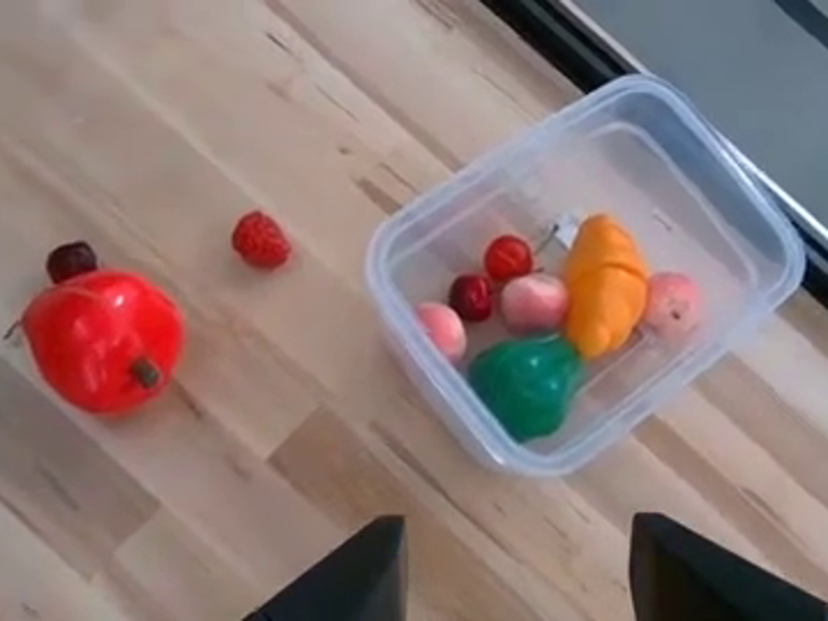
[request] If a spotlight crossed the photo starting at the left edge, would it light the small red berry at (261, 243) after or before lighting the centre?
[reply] Before
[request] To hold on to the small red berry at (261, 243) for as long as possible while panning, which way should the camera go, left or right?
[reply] Left
